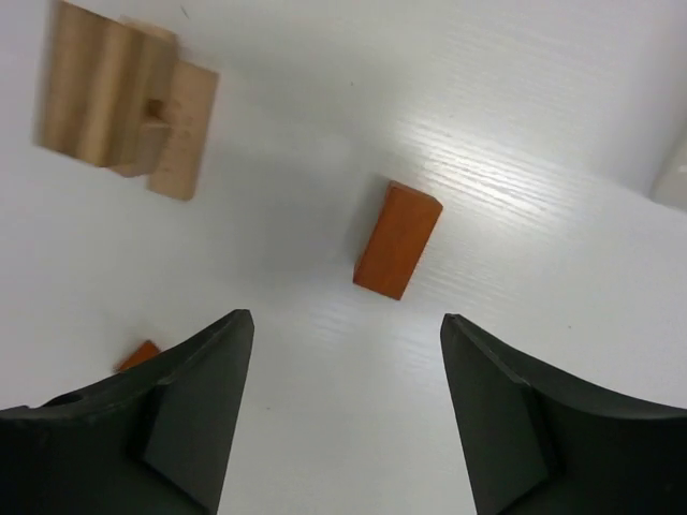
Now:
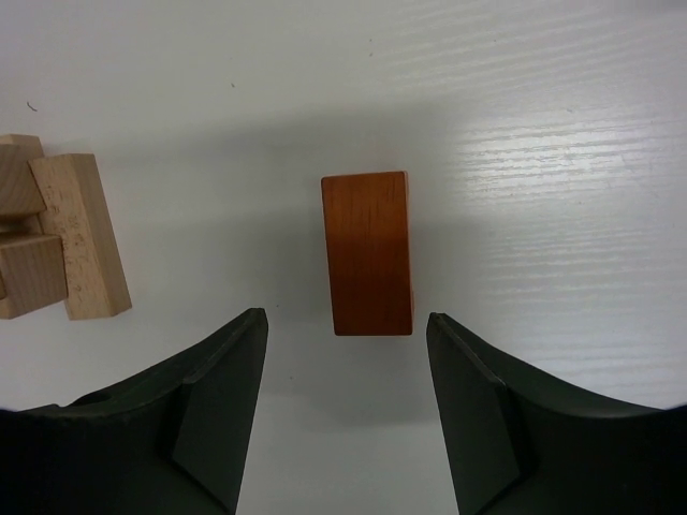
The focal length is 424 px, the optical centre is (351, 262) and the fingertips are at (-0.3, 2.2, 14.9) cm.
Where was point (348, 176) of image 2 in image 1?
[410, 194]
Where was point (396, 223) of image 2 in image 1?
[423, 235]
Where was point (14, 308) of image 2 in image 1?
[132, 171]
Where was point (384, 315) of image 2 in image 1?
[388, 284]
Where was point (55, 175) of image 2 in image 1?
[190, 80]
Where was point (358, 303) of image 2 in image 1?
[377, 270]
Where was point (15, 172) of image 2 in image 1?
[161, 64]
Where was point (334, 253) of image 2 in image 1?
[377, 235]
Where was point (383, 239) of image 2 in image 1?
[411, 241]
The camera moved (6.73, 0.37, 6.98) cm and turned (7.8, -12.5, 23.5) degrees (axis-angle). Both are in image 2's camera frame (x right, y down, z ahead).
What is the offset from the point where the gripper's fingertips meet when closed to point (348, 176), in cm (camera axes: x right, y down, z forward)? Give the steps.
Match in image 1: (410, 194)
Lens distortion: small
With the camera's turn undone = (410, 194) rotated by (-7.8, 12.5, -23.5) degrees = (482, 211)
Disparity in x = 482 - 348 = 134 px
Pixels from centre = 482 - 351 = 131 px
Depth = (focal length * move right - pixels from centre * move ahead) / disparity = (424 * 6.73 - 131 * 6.98) / 134 = (2853.52 - 914.38) / 134 = 1939.14 / 134 = 14.5 cm
Right of the camera = (x - centre x) * depth / focal length = (348 - 351) * 14.5 / 424 = -0.1 cm
Down from the camera = (y - centre y) * depth / focal length = (176 - 262) * 14.5 / 424 = -2.9 cm
From the fingertips = (right, down, depth) - fingertips = (-0.1, -2.9, 14.5) - (-0.3, 2.2, 14.9) = (0.2, -5.1, -0.4) cm
If I closed now, would that point be between the fingertips? no
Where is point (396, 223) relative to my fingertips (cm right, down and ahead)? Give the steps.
Match in image 1: (423, 235)
Lens distortion: small
With the camera's turn undone = (423, 235) rotated by (-7.8, 12.5, -23.5) degrees = (514, 244)
Disparity in x = 514 - 396 = 118 px
Pixels from centre = 514 - 351 = 163 px
Depth = (focal length * move right - pixels from centre * move ahead) / disparity = (424 * 6.73 - 163 * 6.98) / 118 = (2853.52 - 1137.74) / 118 = 1715.78 / 118 = 14.5 cm
Right of the camera = (x - centre x) * depth / focal length = (396 - 351) * 14.5 / 424 = 1.5 cm
Down from the camera = (y - centre y) * depth / focal length = (223 - 262) * 14.5 / 424 = -1.3 cm
From the fingertips = (right, down, depth) - fingertips = (1.5, -1.3, 14.5) - (-0.3, 2.2, 14.9) = (1.8, -3.5, -0.4) cm
If I closed now, would that point be between the fingertips? no
